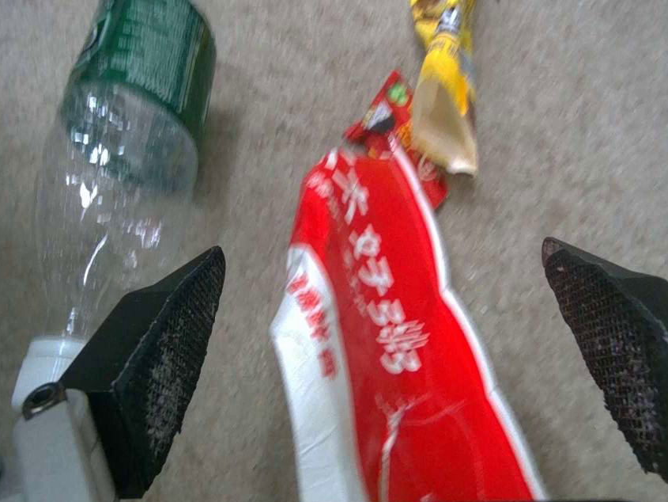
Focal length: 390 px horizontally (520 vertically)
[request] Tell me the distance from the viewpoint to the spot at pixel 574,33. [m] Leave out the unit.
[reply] 0.283
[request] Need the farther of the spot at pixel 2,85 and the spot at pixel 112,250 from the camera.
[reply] spot at pixel 2,85
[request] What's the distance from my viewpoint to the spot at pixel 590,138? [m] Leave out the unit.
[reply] 0.241
